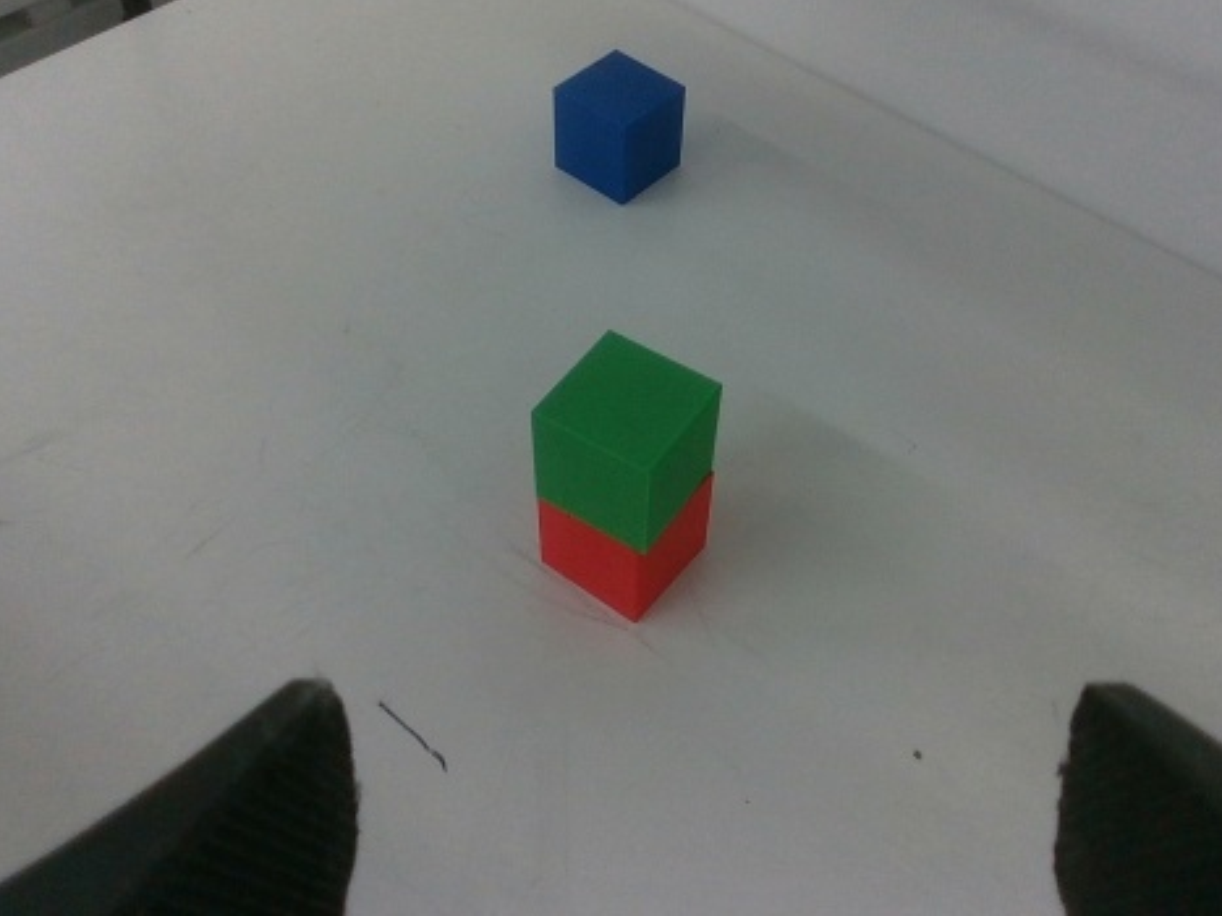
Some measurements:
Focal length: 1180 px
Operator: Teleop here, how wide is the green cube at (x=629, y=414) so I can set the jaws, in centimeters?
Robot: 6.6 cm.
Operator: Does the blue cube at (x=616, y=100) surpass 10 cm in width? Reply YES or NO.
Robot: NO.
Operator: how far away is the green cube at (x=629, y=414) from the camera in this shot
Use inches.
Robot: 16.3 in.
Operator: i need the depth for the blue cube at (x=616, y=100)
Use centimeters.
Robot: 62.0 cm.
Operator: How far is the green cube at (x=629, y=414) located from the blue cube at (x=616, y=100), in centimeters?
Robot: 26.8 cm.
